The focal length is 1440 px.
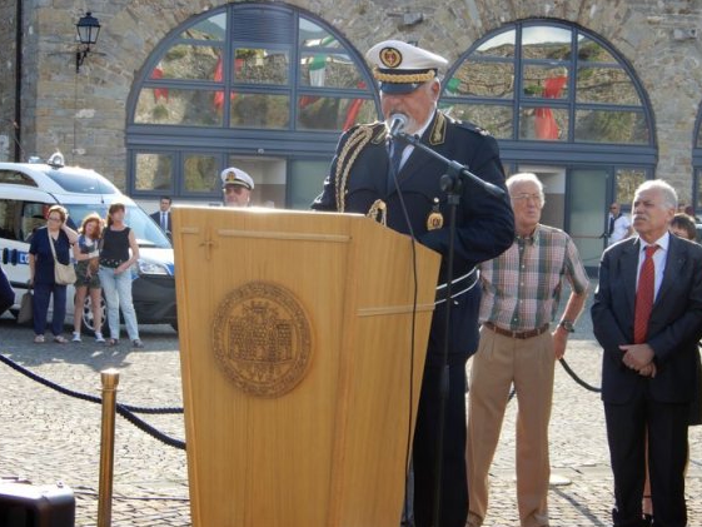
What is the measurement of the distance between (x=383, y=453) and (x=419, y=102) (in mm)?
1302

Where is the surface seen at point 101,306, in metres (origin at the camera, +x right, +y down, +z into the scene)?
(-2.98, 0.51, 17.16)

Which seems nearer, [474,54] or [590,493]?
[590,493]

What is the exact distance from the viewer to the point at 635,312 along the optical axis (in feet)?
21.9

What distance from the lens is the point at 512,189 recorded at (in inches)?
285

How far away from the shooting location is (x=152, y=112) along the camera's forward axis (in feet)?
88.0

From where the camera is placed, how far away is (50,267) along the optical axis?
54.3 feet

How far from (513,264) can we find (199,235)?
3126 mm

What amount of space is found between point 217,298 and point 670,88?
26.6 m

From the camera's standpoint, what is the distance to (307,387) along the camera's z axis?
4.27 meters

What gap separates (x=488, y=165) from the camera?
5240 mm

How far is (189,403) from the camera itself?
4.36 m

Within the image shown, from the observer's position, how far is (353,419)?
14.2 ft

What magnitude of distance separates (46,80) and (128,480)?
18.9 meters

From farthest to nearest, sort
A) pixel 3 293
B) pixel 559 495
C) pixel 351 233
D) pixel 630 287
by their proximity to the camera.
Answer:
pixel 559 495, pixel 630 287, pixel 3 293, pixel 351 233

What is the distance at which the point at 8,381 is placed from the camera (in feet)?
40.7

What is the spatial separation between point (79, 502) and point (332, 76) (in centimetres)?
2130

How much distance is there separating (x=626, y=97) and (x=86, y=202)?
14.9m

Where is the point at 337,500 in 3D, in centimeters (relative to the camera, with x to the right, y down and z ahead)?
(-4, 71, 431)

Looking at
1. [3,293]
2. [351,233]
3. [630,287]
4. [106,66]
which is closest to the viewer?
[351,233]

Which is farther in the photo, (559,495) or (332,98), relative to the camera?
(332,98)

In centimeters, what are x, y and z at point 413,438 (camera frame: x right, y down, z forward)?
(23, 63, 518)

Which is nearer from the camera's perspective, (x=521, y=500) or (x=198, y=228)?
(x=198, y=228)
